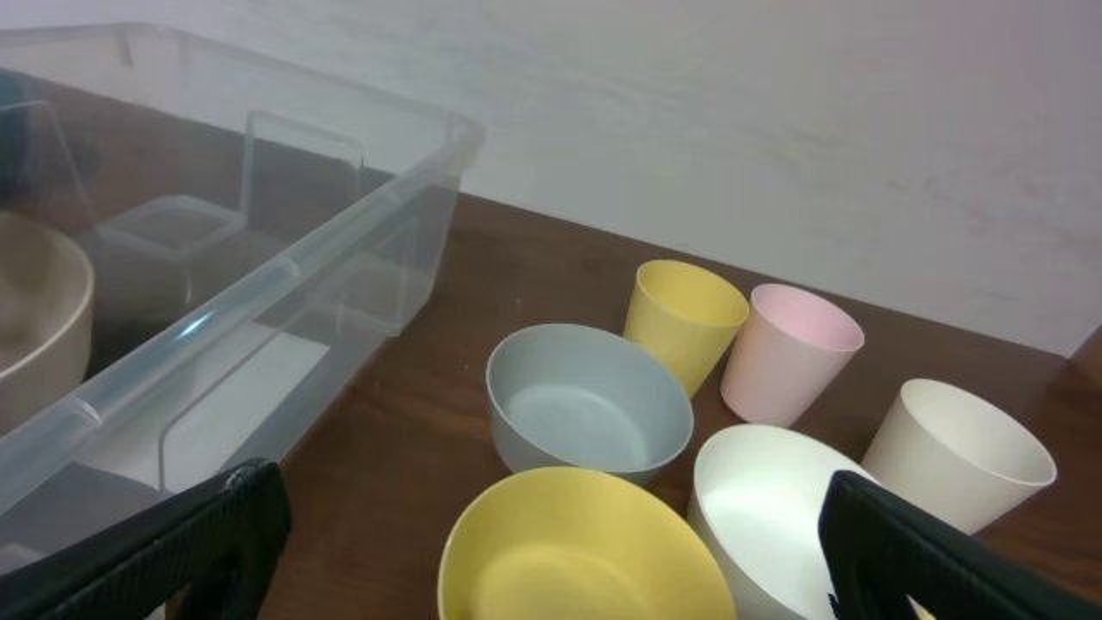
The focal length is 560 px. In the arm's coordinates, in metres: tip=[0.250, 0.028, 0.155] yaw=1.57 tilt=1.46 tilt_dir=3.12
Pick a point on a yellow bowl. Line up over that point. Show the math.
Yellow bowl: at (569, 548)
Where the gripper would land: below the image
Error right in the image ≈ 0.039 m
Error up in the image ≈ 0.109 m
Image right, in the arm's axes = (cos(yaw), sin(yaw)) = (cos(1.57), sin(1.57)) = (0.001, 1.000)
Image up, in the arm's axes = (-sin(yaw), cos(yaw)) = (-1.000, 0.001)
Move = error right * image right + error up * image up = 0.039 * (0.001, 1.000) + 0.109 * (-1.000, 0.001) = (-0.109, 0.039) m
New position = tip + move = (0.250, 0.028) + (-0.109, 0.039) = (0.141, 0.067) m
Distance to move = sqrt((-0.109)^2 + 0.039^2) = 0.116 m
Lined up before moving (within 0.02 m)? 0.116 >= 0.02, so no
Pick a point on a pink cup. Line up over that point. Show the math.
Pink cup: at (798, 341)
Where the gripper would land: below the image
Error right in the image ≈ 0.170 m
Error up in the image ≈ 0.220 m
Image right, in the arm's axes = (cos(yaw), sin(yaw)) = (cos(1.57), sin(1.57)) = (0.001, 1.000)
Image up, in the arm's axes = (-sin(yaw), cos(yaw)) = (-1.000, 0.001)
Move = error right * image right + error up * image up = 0.170 * (0.001, 1.000) + 0.220 * (-1.000, 0.001) = (-0.220, 0.170) m
New position = tip + move = (0.250, 0.028) + (-0.220, 0.170) = (0.030, 0.198) m
Distance to move = sqrt((-0.220)^2 + 0.170^2) = 0.278 m
Lined up before moving (within 0.02 m)? 0.278 >= 0.02, so no
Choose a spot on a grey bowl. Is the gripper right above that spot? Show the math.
Grey bowl: at (591, 405)
Where the gripper would land: below the image
Error right in the image ≈ 0.057 m
Error up in the image ≈ 0.220 m
Image right, in the arm's axes = (cos(yaw), sin(yaw)) = (cos(1.57), sin(1.57)) = (0.001, 1.000)
Image up, in the arm's axes = (-sin(yaw), cos(yaw)) = (-1.000, 0.001)
Move = error right * image right + error up * image up = 0.057 * (0.001, 1.000) + 0.220 * (-1.000, 0.001) = (-0.220, 0.057) m
New position = tip + move = (0.250, 0.028) + (-0.220, 0.057) = (0.030, 0.085) m
Distance to move = sqrt((-0.220)^2 + 0.057^2) = 0.227 m
Lined up (within 0.02 m)? 0.227 >= 0.02, so no
